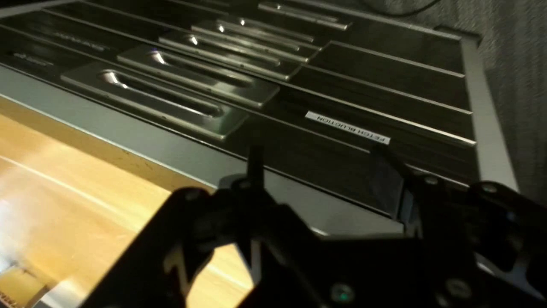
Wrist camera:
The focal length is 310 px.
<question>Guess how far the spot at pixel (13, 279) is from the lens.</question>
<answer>~525 millimeters</answer>
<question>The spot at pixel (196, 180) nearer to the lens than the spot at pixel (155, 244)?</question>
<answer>Nope</answer>
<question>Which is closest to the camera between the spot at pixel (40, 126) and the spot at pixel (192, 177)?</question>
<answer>The spot at pixel (192, 177)</answer>
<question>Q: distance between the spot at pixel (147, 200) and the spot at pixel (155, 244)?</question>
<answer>~182 millimeters</answer>
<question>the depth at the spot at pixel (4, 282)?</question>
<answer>~519 millimeters</answer>
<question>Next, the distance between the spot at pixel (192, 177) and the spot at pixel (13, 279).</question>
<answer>~510 millimeters</answer>
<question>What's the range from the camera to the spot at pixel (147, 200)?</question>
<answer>~259 millimeters</answer>
